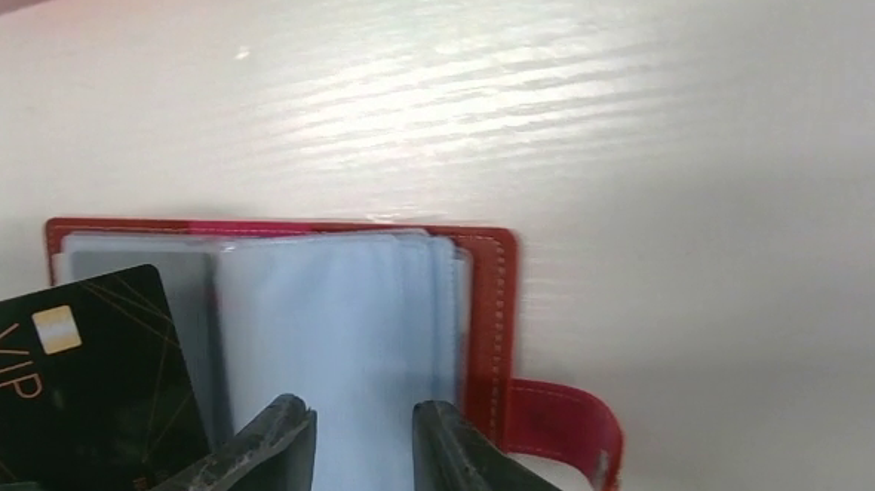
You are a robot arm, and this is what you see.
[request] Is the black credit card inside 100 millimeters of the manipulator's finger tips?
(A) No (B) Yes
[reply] (B)
